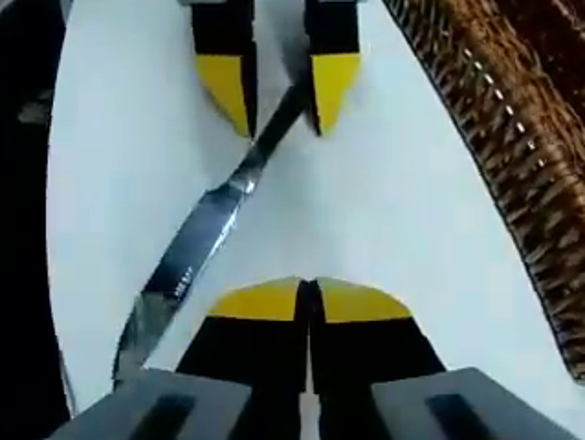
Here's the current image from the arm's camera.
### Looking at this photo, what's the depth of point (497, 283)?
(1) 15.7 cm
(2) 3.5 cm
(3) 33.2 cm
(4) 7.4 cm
(1) 15.7 cm

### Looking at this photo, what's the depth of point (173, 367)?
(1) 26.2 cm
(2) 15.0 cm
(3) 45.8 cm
(2) 15.0 cm

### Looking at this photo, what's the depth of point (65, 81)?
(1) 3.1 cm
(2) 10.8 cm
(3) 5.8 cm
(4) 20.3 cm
(4) 20.3 cm

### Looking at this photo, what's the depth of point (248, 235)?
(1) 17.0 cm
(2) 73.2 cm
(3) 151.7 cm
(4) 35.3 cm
(1) 17.0 cm

